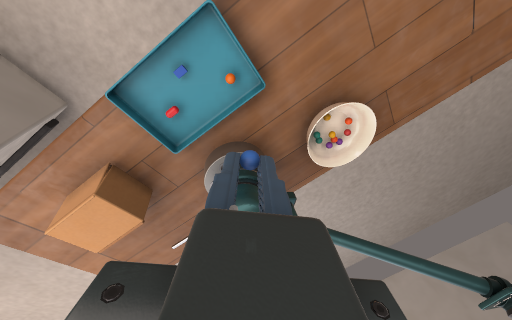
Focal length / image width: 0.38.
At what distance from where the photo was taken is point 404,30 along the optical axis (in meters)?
0.384

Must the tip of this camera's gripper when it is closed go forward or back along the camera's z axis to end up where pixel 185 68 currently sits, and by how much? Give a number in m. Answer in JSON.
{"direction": "forward", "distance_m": 0.176}

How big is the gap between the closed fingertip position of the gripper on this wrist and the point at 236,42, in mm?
257

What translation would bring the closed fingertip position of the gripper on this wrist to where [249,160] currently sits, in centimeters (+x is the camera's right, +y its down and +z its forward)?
(0.1, -0.2, -1.5)

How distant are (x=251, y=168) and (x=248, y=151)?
13 millimetres

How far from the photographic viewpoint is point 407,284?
3060 mm

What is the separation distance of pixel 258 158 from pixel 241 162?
13 millimetres

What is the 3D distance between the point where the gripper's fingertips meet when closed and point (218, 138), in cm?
28.3

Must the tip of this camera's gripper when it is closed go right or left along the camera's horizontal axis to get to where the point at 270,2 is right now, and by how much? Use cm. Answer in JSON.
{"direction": "right", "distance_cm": 2.8}

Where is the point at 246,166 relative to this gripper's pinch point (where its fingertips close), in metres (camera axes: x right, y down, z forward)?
(-0.002, 0.002, -0.013)

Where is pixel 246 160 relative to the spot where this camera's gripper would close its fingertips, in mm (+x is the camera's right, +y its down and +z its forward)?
(-2, -2, -14)

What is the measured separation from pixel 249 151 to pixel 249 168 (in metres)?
0.013

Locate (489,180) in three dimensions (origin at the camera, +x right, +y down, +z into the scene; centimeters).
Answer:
(250.1, 22.0, 222.9)

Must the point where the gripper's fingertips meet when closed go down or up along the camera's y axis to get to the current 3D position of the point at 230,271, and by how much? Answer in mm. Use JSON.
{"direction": "down", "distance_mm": 16}

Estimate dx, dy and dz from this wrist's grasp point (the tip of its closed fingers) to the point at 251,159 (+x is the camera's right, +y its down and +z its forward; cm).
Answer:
(0.2, -0.3, -1.5)

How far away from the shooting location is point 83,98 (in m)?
1.077

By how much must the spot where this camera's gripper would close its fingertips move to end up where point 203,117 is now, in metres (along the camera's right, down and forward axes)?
(-0.096, -0.085, 0.234)

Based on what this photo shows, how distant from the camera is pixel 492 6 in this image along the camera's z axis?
389mm

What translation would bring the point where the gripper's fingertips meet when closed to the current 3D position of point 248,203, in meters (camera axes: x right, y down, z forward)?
(-0.007, 0.069, 0.176)

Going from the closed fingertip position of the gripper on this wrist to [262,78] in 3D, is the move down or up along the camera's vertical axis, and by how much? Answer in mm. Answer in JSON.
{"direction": "up", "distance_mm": 153}
